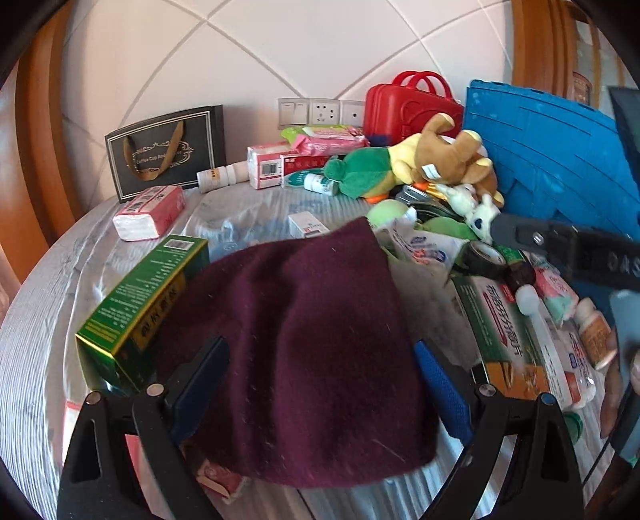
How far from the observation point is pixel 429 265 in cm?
22.7

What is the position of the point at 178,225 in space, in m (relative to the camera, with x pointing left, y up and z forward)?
(0.219, 0.070, 0.336)

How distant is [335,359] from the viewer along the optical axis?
112 mm

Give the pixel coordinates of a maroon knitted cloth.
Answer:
[304, 344]

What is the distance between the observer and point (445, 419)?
0.072 metres

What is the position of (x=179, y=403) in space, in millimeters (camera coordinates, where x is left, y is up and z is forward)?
(46, -44, 63)

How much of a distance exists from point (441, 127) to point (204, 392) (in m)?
0.414

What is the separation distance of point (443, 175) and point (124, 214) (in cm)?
48.0

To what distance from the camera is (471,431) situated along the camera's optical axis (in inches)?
2.13

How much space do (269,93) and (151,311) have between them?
0.580 metres

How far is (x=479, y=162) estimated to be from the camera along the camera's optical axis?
0.272 m

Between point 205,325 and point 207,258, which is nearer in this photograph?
point 205,325

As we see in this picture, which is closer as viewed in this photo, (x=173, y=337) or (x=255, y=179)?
(x=173, y=337)

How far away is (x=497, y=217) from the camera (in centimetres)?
11.1

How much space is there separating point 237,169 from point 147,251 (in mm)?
255

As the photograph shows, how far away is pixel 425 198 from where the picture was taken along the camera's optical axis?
34.8 cm

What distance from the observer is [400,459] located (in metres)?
0.076

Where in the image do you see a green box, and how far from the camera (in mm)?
(140, 304), 149 mm

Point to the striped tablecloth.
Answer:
(48,304)

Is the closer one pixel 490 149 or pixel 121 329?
pixel 121 329
